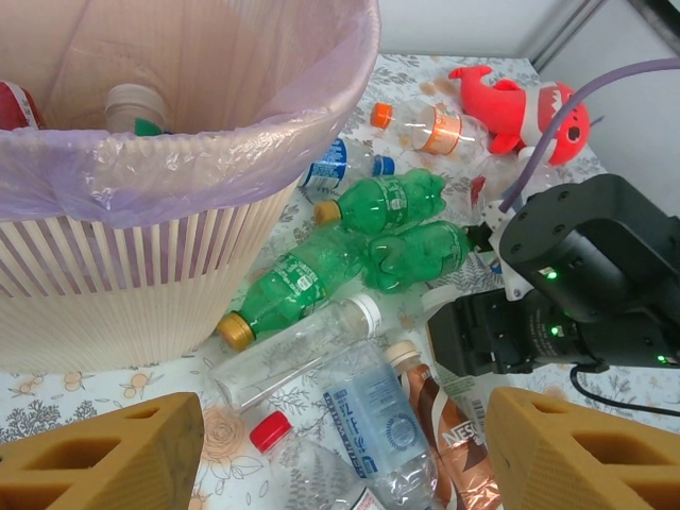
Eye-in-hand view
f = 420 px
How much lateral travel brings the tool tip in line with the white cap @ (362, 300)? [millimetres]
20 millimetres right
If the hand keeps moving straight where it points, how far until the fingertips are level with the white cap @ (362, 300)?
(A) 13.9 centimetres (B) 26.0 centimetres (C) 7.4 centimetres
B
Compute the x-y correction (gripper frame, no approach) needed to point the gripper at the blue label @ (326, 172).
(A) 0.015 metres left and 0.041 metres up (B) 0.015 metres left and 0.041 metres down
B
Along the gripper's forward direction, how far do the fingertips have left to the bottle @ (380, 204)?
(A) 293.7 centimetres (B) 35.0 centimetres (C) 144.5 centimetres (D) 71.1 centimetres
B
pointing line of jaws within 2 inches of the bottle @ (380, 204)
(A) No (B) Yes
A
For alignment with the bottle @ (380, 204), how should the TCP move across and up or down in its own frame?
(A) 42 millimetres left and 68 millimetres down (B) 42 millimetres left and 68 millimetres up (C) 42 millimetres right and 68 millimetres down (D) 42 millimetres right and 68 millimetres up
C
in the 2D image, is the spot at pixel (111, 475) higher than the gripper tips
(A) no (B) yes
A
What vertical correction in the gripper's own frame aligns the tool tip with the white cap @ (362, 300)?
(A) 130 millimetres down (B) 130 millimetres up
A
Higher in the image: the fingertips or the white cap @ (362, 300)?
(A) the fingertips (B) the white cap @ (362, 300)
B
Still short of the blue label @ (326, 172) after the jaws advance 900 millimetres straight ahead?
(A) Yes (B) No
B
